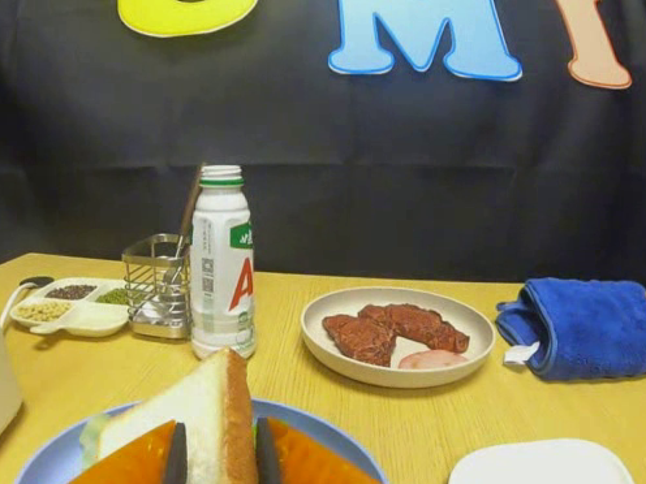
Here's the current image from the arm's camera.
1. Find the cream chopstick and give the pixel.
Cream chopstick not visible
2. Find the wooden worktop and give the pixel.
[400, 420]
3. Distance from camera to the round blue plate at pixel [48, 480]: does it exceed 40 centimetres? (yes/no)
No
